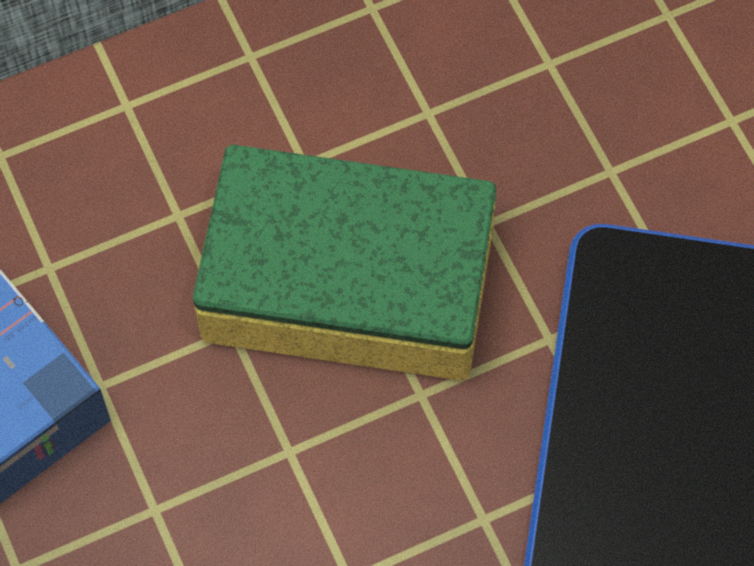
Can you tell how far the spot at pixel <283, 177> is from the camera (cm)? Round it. 67cm.
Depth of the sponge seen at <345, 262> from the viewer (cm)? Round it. 66cm.
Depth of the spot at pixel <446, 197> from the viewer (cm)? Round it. 67cm.
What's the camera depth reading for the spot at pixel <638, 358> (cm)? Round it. 67cm.
